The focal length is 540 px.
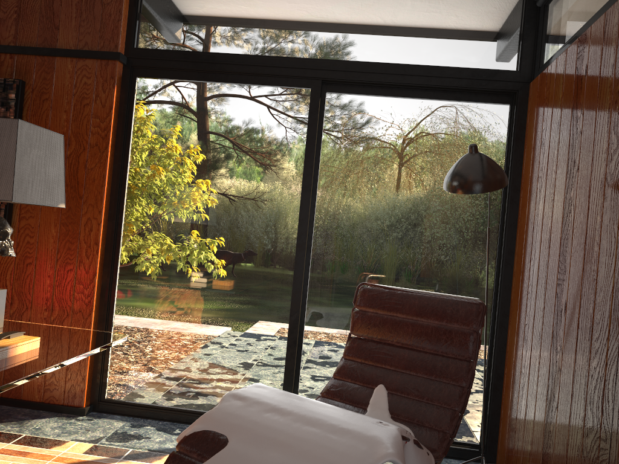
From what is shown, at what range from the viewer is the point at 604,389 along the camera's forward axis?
166cm

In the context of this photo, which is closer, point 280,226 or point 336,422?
point 336,422

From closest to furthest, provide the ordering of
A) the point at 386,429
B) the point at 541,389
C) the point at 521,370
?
the point at 386,429
the point at 541,389
the point at 521,370

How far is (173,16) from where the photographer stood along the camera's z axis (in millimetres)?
2976

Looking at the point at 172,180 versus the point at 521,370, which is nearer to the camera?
the point at 521,370

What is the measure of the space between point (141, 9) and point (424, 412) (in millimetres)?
2553

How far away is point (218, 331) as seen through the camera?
9.56 feet

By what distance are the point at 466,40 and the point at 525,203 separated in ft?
3.01

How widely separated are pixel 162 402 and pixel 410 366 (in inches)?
58.1

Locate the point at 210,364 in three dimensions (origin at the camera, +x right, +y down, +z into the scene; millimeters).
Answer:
(-538, 718, 2916)

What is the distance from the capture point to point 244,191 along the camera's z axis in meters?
2.92

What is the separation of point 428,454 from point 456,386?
0.44 metres

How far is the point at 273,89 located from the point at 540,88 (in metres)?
1.35

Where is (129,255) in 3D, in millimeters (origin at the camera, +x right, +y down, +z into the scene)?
(-997, 132, 2971)

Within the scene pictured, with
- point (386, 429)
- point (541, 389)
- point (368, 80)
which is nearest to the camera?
point (386, 429)

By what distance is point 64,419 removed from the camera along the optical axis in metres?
2.80

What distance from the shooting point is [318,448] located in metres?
1.44

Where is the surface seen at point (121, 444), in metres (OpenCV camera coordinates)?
(-0.89, 1.02, 2.55)

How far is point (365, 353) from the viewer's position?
2.32m

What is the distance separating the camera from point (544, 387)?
2.17 meters

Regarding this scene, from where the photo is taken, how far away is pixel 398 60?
2852 millimetres

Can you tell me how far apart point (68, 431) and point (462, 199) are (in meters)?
2.33

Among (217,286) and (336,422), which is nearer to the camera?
(336,422)
